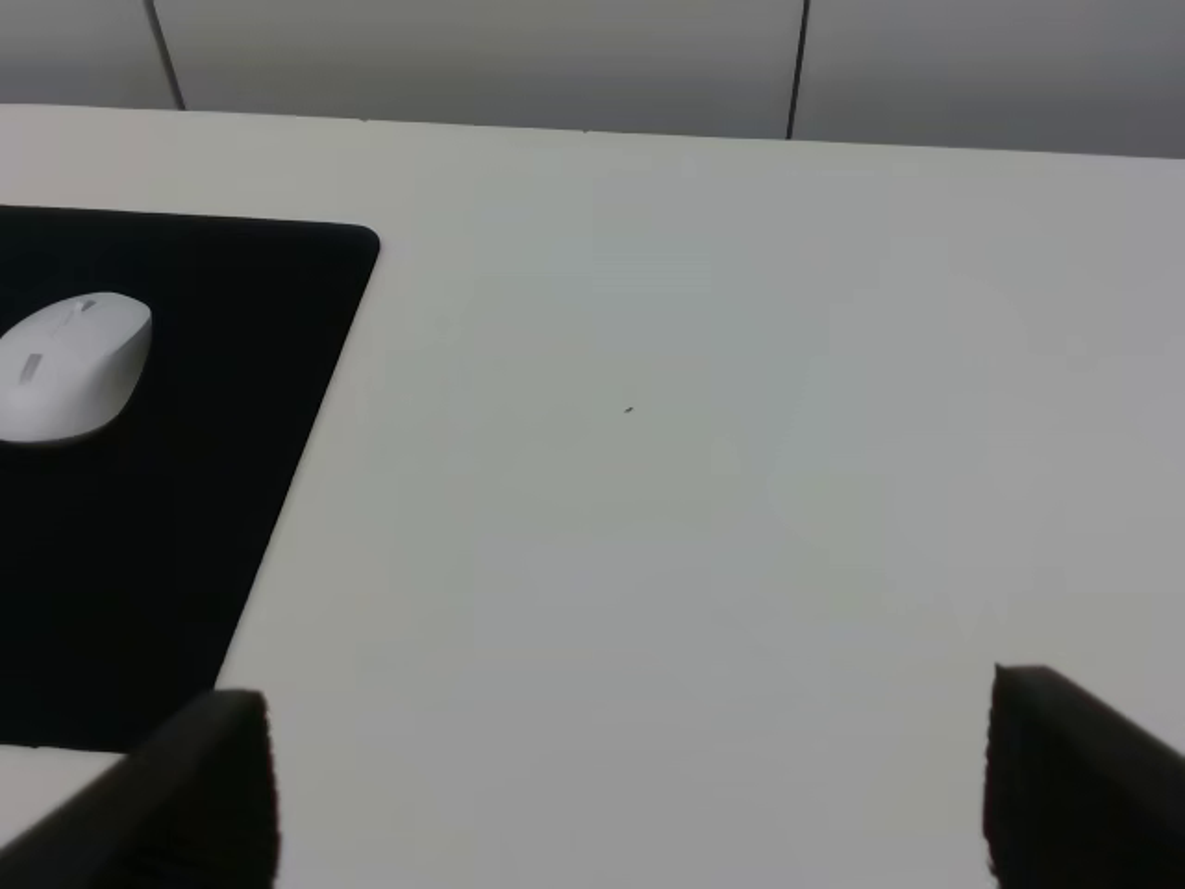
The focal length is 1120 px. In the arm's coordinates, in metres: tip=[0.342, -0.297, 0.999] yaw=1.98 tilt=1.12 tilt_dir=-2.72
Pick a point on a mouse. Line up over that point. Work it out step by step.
Mouse: at (71, 365)
Spot straight below the gripper: below the image
Offset right in the image ≈ -0.225 m
Offset up in the image ≈ 0.300 m
Image right, in the arm's axes = (cos(yaw), sin(yaw)) = (cos(1.98), sin(1.98)) = (-0.398, 0.917)
Image up, in the arm's axes = (-sin(yaw), cos(yaw)) = (-0.917, -0.398)
Move = offset right * image right + offset up * image up = -0.225 * (-0.398, 0.917) + 0.300 * (-0.917, -0.398) = (-0.186, -0.326) m
New position = tip + move = (0.342, -0.297) + (-0.186, -0.326) = (0.156, -0.623) m
Length of the move = sqrt((-0.186)^2 + (-0.326)^2) = 0.375 m
Lined up already (within 0.02 m)? 0.375 >= 0.02, so no
